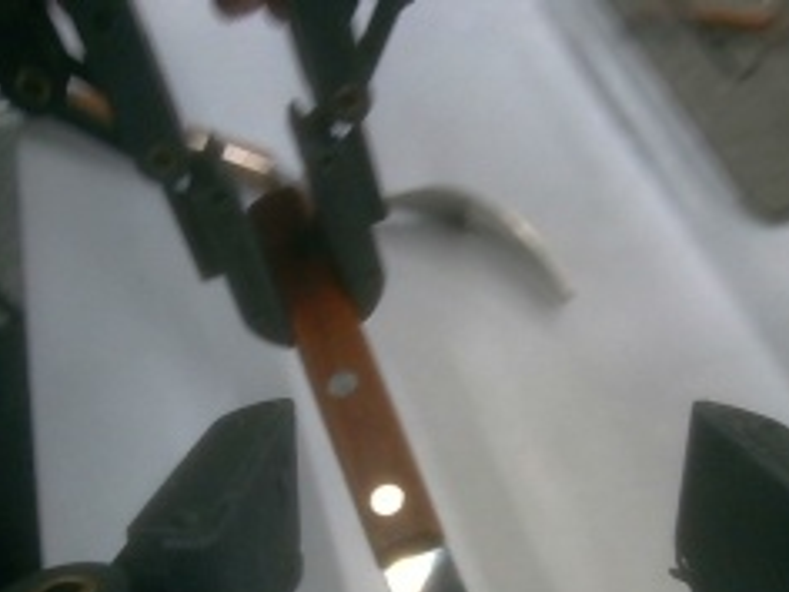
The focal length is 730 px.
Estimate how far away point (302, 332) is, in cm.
15.4
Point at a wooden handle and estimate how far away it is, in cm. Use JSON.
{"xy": [372, 456], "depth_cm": 13.6}
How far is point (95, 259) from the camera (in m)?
0.230
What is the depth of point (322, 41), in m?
0.132
